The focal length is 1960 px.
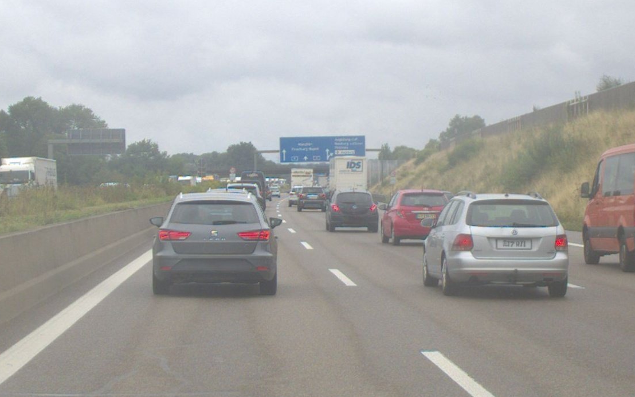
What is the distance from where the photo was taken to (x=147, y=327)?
21.1 meters

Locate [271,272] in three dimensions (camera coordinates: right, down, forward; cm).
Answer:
(-59, 93, 2504)

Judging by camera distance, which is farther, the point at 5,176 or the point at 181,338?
the point at 5,176

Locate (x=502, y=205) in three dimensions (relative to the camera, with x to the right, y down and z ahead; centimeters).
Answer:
(245, 9, 2607)

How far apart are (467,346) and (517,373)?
112 inches

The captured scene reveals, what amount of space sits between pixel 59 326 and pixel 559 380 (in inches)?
267

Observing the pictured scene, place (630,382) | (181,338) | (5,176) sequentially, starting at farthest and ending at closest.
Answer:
(5,176), (181,338), (630,382)

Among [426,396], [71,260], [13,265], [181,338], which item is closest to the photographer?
[426,396]

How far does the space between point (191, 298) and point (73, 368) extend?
401 inches

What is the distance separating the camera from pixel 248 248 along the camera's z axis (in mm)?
25240

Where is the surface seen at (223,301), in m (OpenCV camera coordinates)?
(-1.24, 1.35, 25.81)

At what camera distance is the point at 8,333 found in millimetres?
19800

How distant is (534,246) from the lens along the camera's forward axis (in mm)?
25823

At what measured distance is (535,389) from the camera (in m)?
15.2

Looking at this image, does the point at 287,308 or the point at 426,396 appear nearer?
the point at 426,396

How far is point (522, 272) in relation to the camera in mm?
25569

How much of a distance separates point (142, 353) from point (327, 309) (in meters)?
7.34

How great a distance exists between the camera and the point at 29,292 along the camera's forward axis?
22.5m

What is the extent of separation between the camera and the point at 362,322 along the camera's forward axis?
2225cm

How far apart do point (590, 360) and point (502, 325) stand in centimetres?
426

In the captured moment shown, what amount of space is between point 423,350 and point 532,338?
6.95 feet

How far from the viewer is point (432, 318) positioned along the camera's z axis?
23.1 meters

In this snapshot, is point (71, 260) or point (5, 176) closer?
point (71, 260)
